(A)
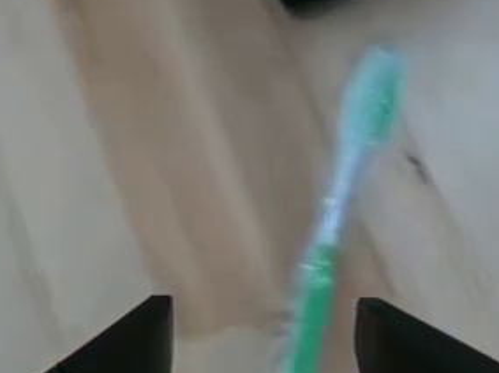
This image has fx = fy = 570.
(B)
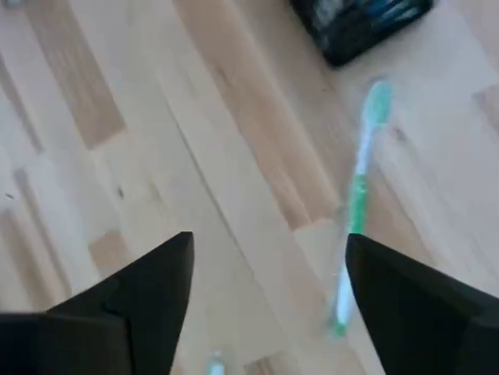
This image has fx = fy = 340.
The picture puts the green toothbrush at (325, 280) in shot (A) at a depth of 19.8 cm.
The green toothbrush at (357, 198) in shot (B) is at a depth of 24.7 cm.
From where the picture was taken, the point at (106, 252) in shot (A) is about 21.4 cm away.
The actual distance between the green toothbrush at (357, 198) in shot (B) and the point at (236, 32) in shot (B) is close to 16.1 cm.
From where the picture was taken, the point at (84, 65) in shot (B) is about 30.3 cm away.
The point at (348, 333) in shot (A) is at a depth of 19.6 cm.
